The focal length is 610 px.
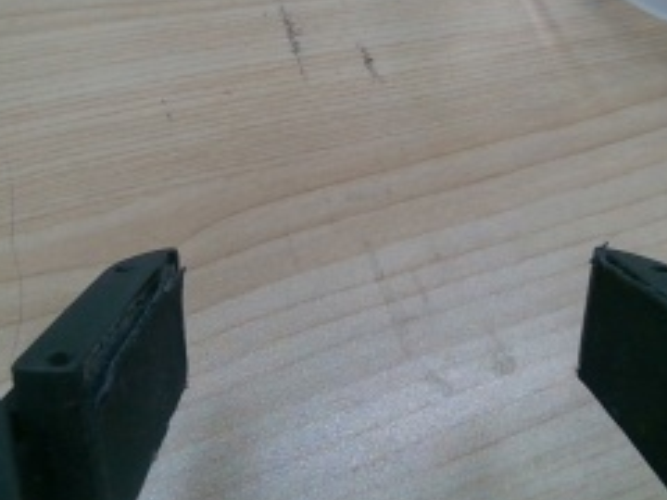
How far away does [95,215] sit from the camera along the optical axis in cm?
15.8

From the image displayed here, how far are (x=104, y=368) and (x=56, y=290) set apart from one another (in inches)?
3.45

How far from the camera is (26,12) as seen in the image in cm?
19.6

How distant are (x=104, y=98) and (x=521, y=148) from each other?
12.3cm

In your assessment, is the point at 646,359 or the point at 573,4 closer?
the point at 646,359

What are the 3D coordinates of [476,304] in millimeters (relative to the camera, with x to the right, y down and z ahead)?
(35, 13, 149)

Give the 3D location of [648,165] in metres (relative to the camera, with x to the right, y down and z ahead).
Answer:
(0.090, -0.024, 0.173)

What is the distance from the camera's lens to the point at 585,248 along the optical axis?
0.519 ft

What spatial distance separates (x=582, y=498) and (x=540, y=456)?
0.037 ft

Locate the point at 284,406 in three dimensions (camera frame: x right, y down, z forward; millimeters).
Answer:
(-11, 35, 135)

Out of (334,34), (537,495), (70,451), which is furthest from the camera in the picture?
(334,34)

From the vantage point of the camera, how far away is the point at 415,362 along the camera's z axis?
0.141 metres

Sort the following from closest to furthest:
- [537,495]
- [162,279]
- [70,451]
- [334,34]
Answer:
[70,451]
[162,279]
[537,495]
[334,34]

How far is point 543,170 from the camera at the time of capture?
0.560ft

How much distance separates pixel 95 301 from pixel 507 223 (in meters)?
0.114

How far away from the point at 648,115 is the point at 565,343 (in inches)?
3.28

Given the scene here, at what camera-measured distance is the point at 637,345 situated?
8.7cm

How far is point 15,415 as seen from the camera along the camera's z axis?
0.066 meters

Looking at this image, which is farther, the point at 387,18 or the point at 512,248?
the point at 387,18

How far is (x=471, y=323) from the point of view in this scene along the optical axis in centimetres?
14.6

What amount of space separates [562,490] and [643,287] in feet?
0.204

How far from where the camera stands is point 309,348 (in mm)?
142

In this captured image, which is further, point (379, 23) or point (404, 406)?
point (379, 23)
